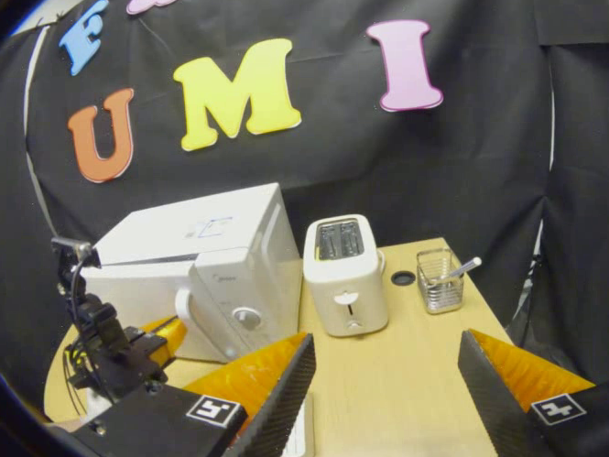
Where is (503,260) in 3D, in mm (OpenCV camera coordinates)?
(679, 133, 835)

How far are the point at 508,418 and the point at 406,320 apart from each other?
472mm

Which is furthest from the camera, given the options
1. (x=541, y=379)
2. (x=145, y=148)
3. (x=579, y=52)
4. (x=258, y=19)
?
(x=145, y=148)

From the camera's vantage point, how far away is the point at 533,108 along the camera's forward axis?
57.5cm

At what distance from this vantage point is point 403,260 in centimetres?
67.4

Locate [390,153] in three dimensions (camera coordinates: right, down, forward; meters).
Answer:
(0.223, -0.229, 0.731)

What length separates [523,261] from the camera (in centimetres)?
83.0

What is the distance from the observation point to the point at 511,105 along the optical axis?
60.1 centimetres

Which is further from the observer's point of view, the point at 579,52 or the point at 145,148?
the point at 145,148

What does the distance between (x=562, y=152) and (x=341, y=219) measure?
69.0 cm

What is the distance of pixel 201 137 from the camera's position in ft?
2.56

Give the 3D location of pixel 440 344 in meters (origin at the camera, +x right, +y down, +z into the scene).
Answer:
(0.218, 0.228, 0.418)

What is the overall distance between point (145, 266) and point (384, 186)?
62.9 centimetres

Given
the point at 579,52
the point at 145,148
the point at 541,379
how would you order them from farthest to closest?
the point at 145,148 > the point at 579,52 > the point at 541,379

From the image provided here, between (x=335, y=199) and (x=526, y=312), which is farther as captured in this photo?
(x=526, y=312)

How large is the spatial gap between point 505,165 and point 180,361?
39.47 inches

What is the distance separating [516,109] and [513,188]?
27.9cm

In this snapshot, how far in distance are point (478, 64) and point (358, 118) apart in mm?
391

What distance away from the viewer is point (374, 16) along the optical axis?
0.57 meters

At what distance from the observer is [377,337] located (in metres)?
0.48

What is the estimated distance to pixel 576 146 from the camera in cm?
50.3

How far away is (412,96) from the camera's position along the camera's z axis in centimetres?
65.4

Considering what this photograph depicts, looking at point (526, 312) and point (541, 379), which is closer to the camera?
point (541, 379)
